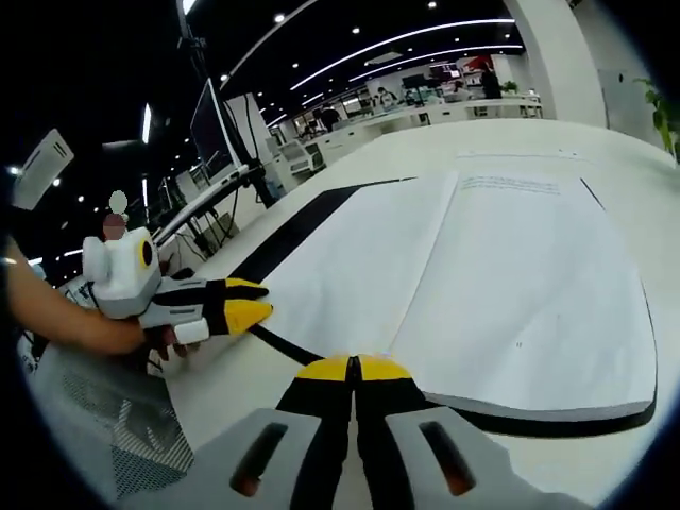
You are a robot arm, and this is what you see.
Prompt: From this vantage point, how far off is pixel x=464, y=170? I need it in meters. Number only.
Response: 0.307

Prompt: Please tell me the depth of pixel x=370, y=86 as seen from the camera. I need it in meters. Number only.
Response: 4.605

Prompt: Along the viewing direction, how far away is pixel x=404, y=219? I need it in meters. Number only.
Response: 0.237

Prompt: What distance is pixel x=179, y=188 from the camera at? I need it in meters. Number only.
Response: 4.302

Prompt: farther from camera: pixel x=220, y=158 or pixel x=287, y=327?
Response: pixel x=220, y=158

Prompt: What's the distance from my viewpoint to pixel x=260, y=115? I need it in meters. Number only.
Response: 3.965

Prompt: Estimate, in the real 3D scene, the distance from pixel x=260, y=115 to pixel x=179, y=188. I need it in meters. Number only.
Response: 2.785

